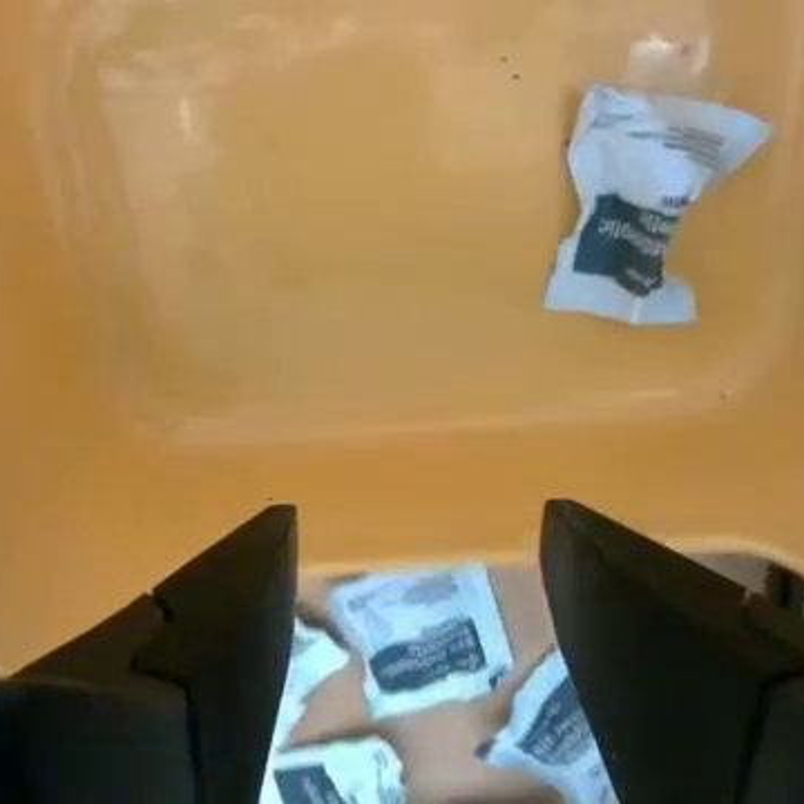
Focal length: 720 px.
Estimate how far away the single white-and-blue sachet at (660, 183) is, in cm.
16.2
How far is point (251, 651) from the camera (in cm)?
7.5
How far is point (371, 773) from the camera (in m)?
0.245
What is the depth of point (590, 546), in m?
0.088
